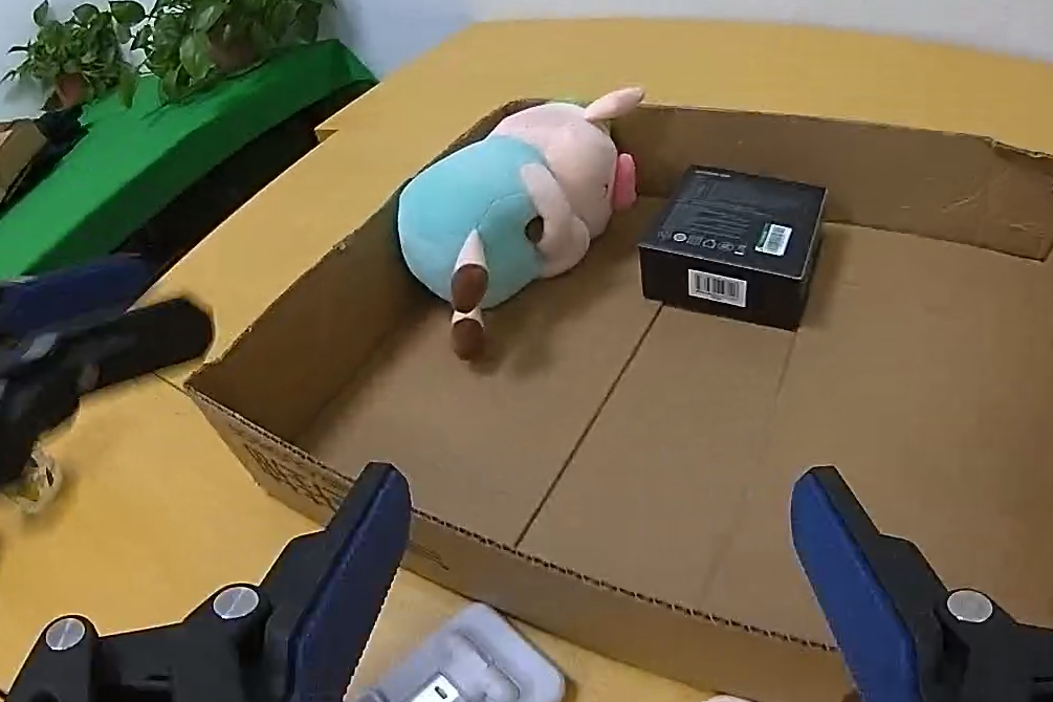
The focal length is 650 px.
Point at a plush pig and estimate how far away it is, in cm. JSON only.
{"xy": [511, 209], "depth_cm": 37.6}
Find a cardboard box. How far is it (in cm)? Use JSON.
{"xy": [598, 478], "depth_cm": 32.4}
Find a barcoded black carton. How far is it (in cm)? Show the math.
Pixel: (732, 246)
Edge pixels: (654, 225), (815, 261)
Apparent span = sqrt((815 - 654)^2 + (261 - 225)^2) = 165 px
True span: about 10.1 cm
Distance from the camera = focal length * true span / apparent span = 650 * 10.1 / 165 = 39.8 cm
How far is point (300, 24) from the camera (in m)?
1.101
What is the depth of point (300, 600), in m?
0.073
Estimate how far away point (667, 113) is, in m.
0.467
